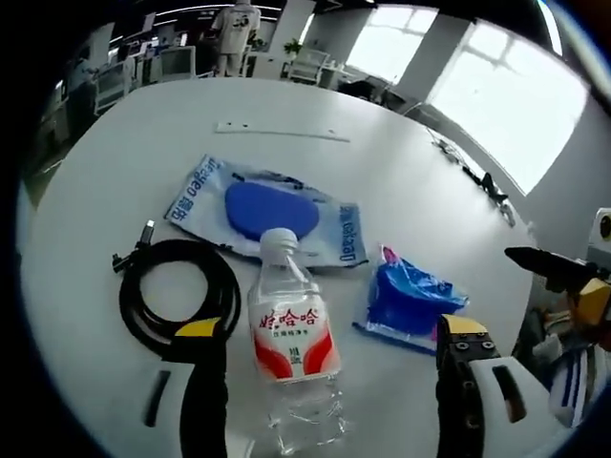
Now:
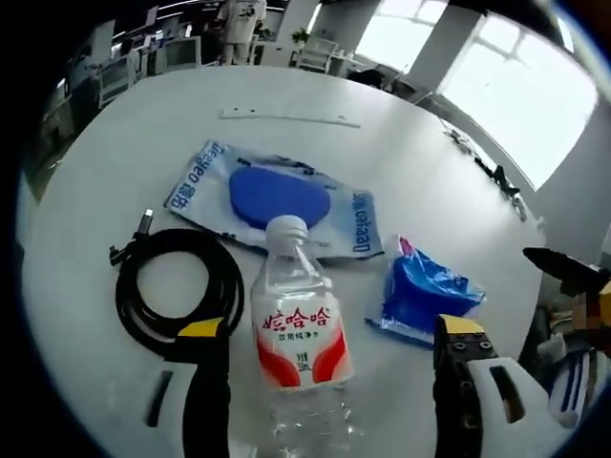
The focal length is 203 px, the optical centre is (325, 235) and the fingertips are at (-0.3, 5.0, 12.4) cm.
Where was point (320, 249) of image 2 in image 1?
[309, 259]
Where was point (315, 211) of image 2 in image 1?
[305, 223]
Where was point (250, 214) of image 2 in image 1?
[246, 226]
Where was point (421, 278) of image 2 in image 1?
[405, 284]
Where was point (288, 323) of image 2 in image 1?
[281, 322]
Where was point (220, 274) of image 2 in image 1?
[218, 282]
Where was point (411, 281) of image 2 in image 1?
[395, 287]
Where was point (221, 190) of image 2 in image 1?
[218, 203]
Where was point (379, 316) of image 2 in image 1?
[364, 319]
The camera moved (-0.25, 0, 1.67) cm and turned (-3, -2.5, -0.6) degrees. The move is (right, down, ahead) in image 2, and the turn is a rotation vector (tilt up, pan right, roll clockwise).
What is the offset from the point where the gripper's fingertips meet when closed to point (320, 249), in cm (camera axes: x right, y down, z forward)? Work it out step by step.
Same point in image 1: (309, 259)
Lens distortion: small
Corrected for the turn = (309, 259) rotated by (3, 2.5, 0.6) degrees = (318, 248)
Disparity in x = 318 − 320 = -2 px, too small to triangulate
Depth ≈ 18.8 cm
Right of the camera = (x − centre x) × depth ÷ focal length = (320 − 325) × 18.8 ÷ 203 = -0.5 cm
Down from the camera = (y − centre y) × depth ÷ focal length = (249 − 235) × 18.8 ÷ 203 = 1.3 cm
From the fingertips = (right, down, depth) − fingertips = (-0.5, 1.3, 18.8) − (-0.3, 5.0, 12.4) = (-0.2, -3.7, 6.4) cm
Between the fingers? no
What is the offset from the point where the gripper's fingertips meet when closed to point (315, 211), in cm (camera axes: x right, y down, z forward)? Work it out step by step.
Same point in image 1: (305, 223)
Lens distortion: small
Corrected for the turn = (305, 223) rotated by (3, 2.5, 0.6) degrees = (314, 212)
Disparity in x = 314 − 315 = -1 px, too small to triangulate
Depth ≈ 20.4 cm
Right of the camera = (x − centre x) × depth ÷ focal length = (315 − 325) × 20.4 ÷ 203 = -1.0 cm
Down from the camera = (y − centre y) × depth ÷ focal length = (211 − 235) × 20.4 ÷ 203 = -2.4 cm
From the fingertips = (right, down, depth) − fingertips = (-1.0, -2.4, 20.4) − (-0.3, 5.0, 12.4) = (-0.7, -7.4, 8.0) cm
Between the fingers? no
